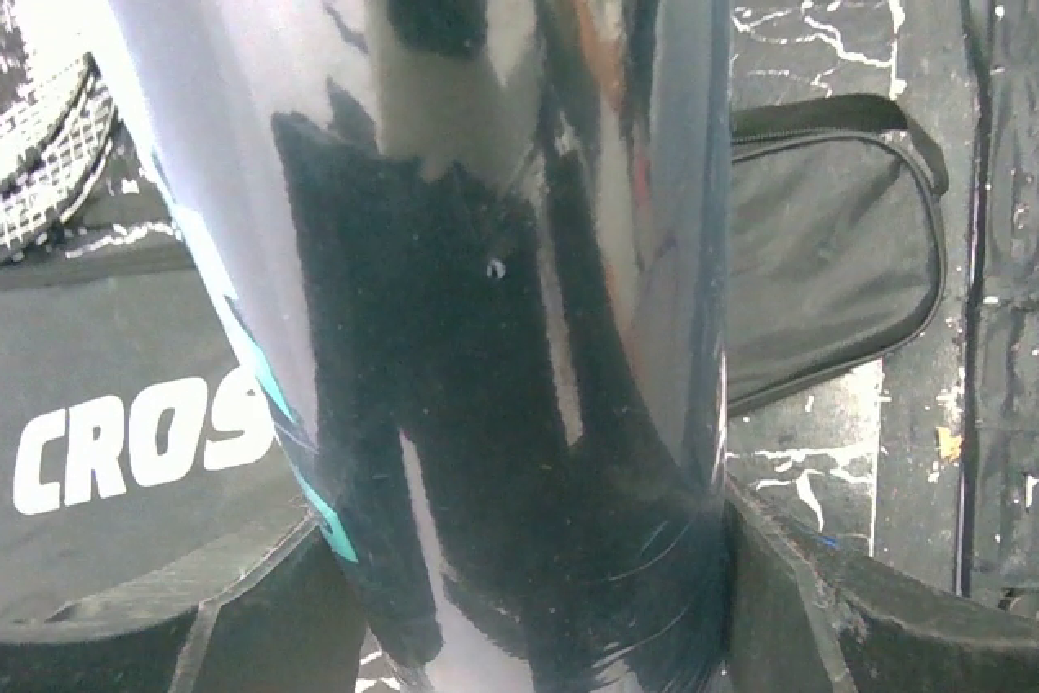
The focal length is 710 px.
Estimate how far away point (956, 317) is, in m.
0.29
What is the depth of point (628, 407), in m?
0.08
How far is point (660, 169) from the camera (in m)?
0.07
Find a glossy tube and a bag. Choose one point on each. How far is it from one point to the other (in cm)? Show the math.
Glossy tube: at (438, 162), depth: about 6.4 cm
Bag: at (838, 244), depth: about 28.0 cm
Difference across the image: about 13.0 cm
Depth difference = 28.0 - 6.4 = 21.6 cm
Total distance = sqrt(difference across the image^2 + depth difference^2) = sqrt(13.0^2 + 21.6^2) = 25.2 cm
